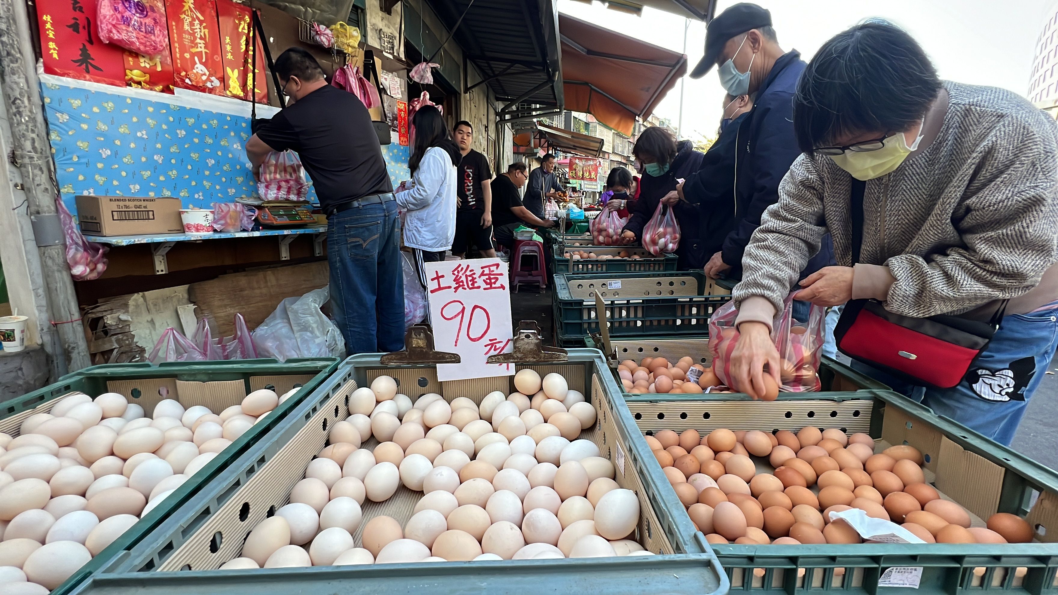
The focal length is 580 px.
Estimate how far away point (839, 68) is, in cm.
87.4
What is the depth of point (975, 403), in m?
0.999
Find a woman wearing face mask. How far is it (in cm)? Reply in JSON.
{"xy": [661, 183], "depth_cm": 264.4}
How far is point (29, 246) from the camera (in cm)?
156.7
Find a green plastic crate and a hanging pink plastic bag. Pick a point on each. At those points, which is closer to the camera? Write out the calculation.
Green plastic crate: pixel (637, 305), depth ~ 160.1 cm
Hanging pink plastic bag: pixel (785, 341), depth ~ 117.8 cm
Depths: 117.8 < 160.1
Answer: hanging pink plastic bag
